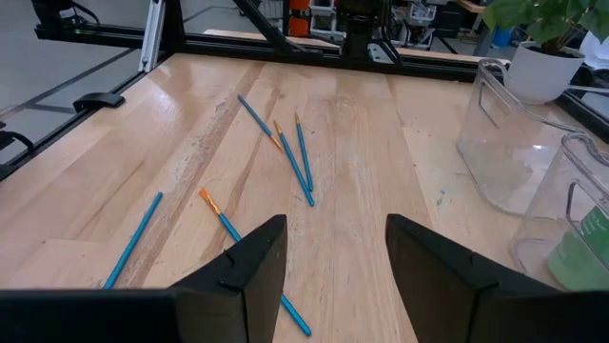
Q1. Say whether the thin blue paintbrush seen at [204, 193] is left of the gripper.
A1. yes

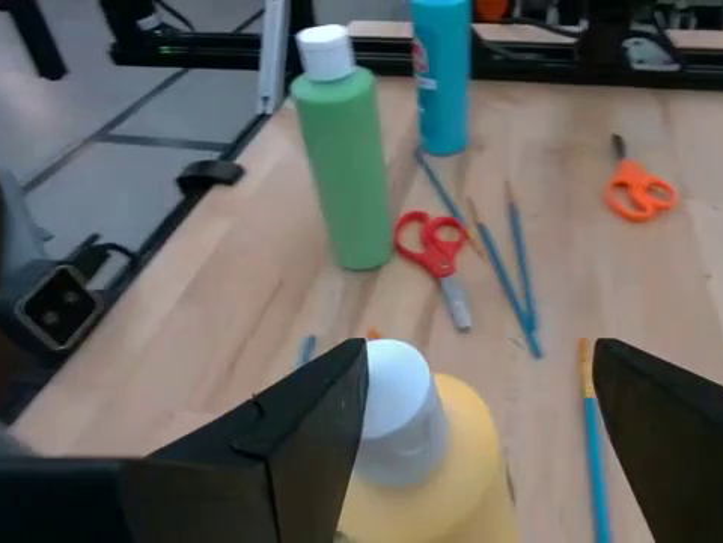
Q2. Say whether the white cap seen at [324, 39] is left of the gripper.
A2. yes

